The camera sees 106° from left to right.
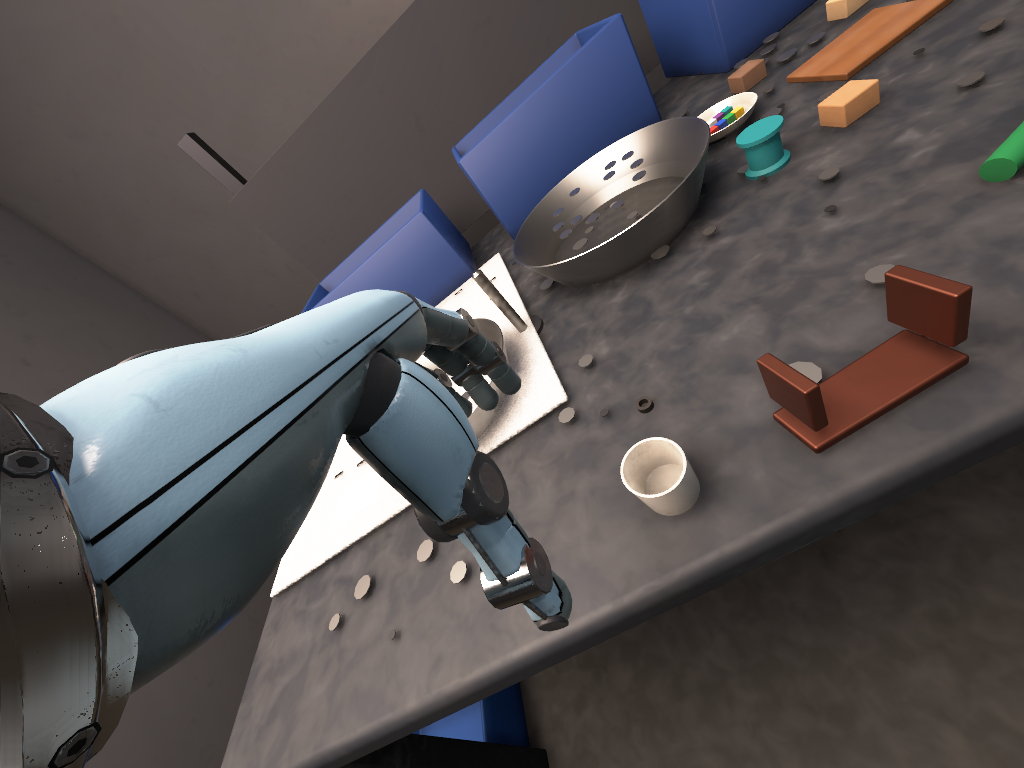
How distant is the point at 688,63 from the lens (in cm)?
99.6

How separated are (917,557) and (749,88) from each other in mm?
999

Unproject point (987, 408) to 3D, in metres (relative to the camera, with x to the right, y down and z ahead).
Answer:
(0.348, 0.018, 0.285)

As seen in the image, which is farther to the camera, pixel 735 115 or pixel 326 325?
pixel 735 115

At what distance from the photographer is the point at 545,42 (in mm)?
1170

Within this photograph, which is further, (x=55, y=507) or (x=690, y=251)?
(x=690, y=251)

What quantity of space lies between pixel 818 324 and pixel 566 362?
0.314 meters

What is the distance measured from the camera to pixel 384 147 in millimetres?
1252

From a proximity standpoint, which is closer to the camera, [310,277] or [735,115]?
[735,115]

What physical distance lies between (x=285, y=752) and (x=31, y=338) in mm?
2075

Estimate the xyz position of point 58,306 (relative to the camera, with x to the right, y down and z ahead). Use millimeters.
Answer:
(-1998, -341, 1716)

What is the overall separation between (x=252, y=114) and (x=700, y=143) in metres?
2.007

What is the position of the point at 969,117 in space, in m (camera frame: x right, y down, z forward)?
(0.519, -0.302, 0.442)

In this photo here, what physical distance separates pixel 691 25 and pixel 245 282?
89.63 inches

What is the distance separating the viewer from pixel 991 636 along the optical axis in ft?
2.200

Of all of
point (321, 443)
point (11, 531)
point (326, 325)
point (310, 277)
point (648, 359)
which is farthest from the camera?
point (310, 277)

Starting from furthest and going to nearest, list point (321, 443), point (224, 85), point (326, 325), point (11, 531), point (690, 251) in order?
point (224, 85) → point (690, 251) → point (326, 325) → point (321, 443) → point (11, 531)

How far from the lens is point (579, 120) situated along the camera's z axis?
3.028 ft

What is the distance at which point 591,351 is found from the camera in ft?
1.944

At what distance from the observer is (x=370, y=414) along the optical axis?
0.333ft

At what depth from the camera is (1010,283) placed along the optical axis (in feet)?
1.059

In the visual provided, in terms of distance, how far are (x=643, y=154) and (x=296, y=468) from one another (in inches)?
35.84

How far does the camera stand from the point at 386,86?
116.5 cm
